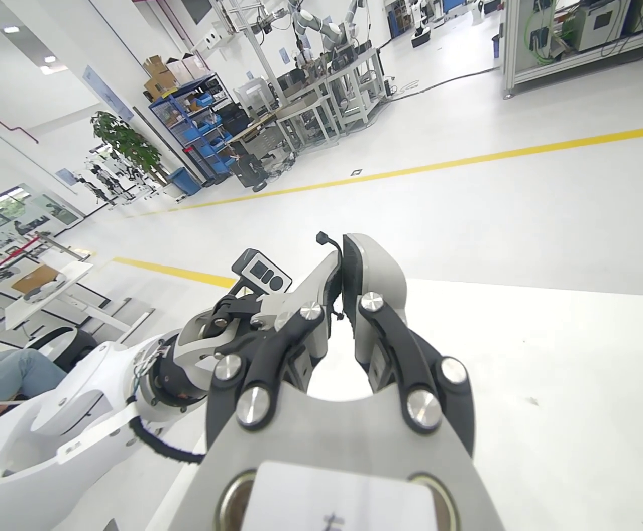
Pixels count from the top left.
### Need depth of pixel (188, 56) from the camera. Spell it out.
Four hundred ten centimetres.

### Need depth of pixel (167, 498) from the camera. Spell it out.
Thirty-eight centimetres.

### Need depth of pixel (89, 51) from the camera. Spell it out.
Three hundred fifty centimetres.

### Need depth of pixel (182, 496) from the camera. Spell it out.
Thirty-seven centimetres.

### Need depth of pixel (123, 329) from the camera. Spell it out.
One hundred ninety-eight centimetres.

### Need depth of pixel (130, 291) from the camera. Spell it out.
Two hundred sixty-six centimetres.

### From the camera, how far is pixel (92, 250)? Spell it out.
Four hundred twenty-nine centimetres.

